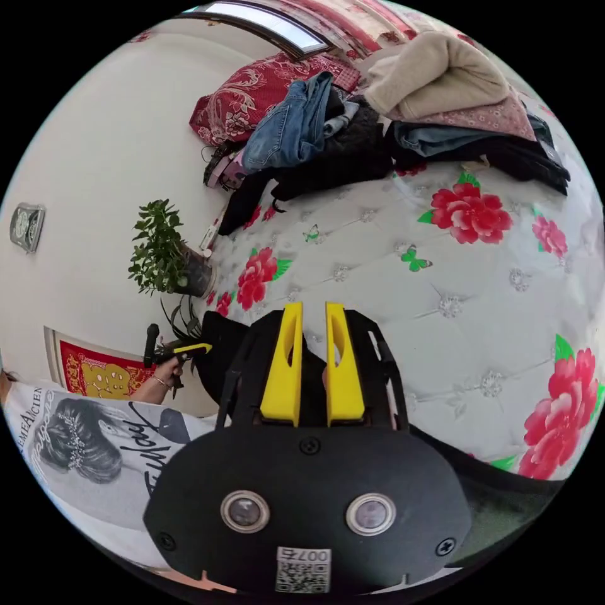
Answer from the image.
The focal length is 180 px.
The distance between the camera and the surface at (267, 201) comes out to 59.9 centimetres.
In this image, the surface at (368, 207) is behind the surface at (410, 322) by roughly 9.2 centimetres.
The straight-line distance between the surface at (357, 213) and the surface at (414, 411) is 34.6 centimetres.
